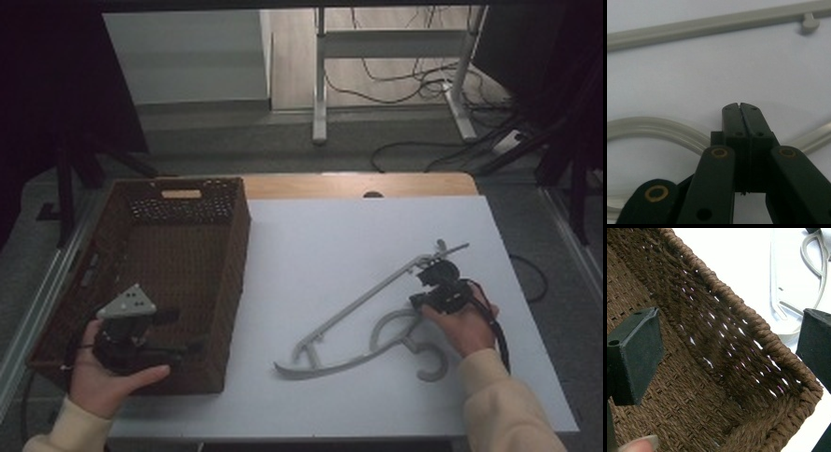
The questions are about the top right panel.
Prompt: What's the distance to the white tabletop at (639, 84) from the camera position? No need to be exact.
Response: 127 mm

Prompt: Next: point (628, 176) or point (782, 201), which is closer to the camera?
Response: point (782, 201)

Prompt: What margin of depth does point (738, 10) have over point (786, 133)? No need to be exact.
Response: 22 mm

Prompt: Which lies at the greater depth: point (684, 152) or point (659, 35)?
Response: point (659, 35)

